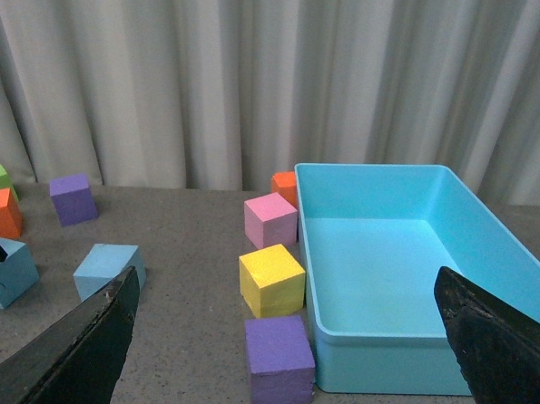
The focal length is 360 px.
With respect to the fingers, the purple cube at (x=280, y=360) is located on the right.
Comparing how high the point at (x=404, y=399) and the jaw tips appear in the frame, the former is lower.
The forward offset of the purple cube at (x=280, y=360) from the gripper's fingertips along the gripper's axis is 127 mm.
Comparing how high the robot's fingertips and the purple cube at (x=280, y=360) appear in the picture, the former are higher.
